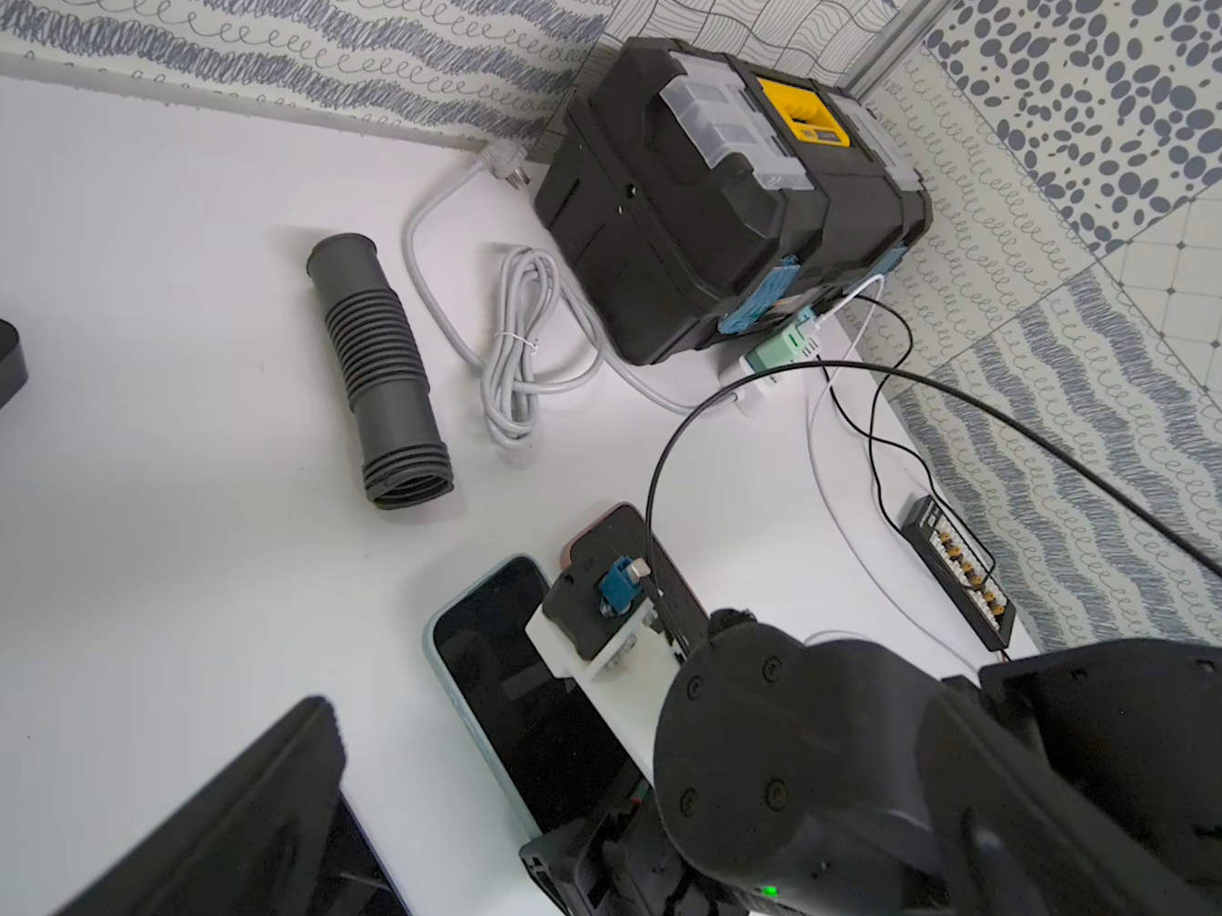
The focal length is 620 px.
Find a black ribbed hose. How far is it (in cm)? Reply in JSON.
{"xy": [407, 471], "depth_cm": 33.3}
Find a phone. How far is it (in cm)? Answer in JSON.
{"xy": [554, 753], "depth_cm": 32.9}
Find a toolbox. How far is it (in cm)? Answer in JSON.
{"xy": [730, 193], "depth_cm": 43.2}
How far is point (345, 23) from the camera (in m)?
0.46
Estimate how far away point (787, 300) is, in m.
0.57
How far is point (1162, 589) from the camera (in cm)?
62.7
